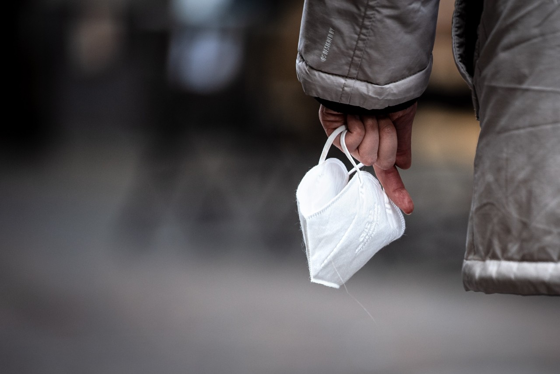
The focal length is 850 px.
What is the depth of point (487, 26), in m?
0.755
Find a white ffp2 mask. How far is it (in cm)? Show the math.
Position in the image: (344, 218)
Edge pixels: (340, 127), (345, 282)
Span in the image = sqrt((345 - 340)**2 + (282 - 127)**2) = 155 px
Physical span ~ 16.4 cm
Depth = focal length * physical span / span in the image = 850 * 16.4 / 155 = 89.9 cm
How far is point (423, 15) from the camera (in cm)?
82.7
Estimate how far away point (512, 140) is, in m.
0.719
